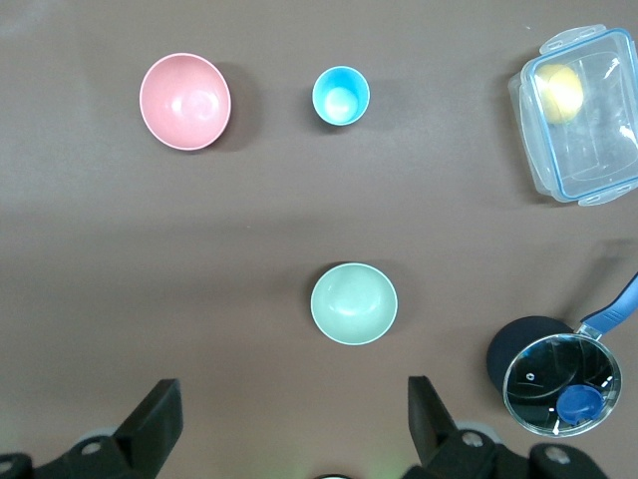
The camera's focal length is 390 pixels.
### Which one's further back, the spot at pixel 238,460 or the spot at pixel 436,98? Answer in JSON.
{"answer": "spot at pixel 238,460"}

### Can you estimate how far the spot at pixel 436,98 is from the spot at pixel 63,289 (cm)? Answer in JSON.
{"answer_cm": 71.5}

### The spot at pixel 238,460 is how far from the spot at pixel 489,273 (cm)? Answer in JSON.
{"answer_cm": 57.9}

### Measure the spot at pixel 128,143 to the spot at pixel 133,157, straight line. Report lengths in cm. Answer in JSON.
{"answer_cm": 2.3}

